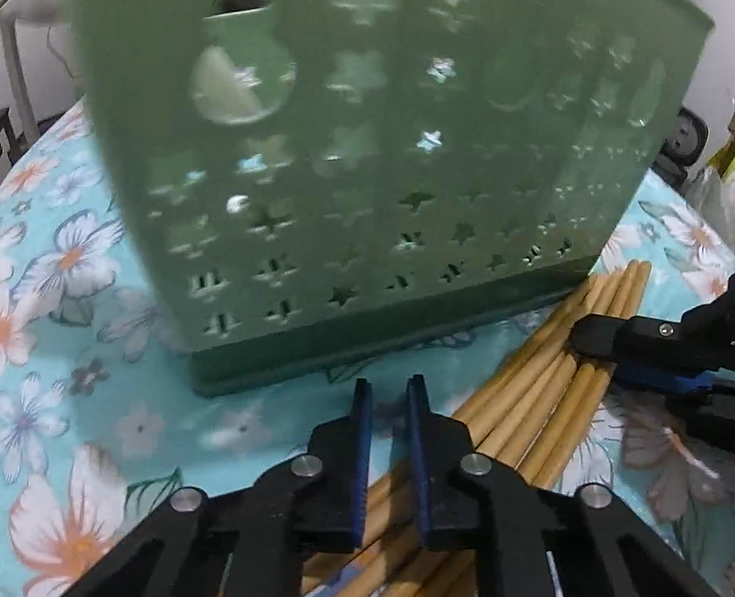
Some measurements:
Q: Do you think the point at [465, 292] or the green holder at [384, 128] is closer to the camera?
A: green holder at [384, 128]
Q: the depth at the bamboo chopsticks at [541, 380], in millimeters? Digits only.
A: 127
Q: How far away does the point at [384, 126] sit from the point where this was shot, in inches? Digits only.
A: 3.0
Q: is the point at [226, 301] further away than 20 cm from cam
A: no
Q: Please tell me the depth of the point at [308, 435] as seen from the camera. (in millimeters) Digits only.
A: 112
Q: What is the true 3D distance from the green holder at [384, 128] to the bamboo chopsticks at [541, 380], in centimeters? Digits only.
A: 10.1
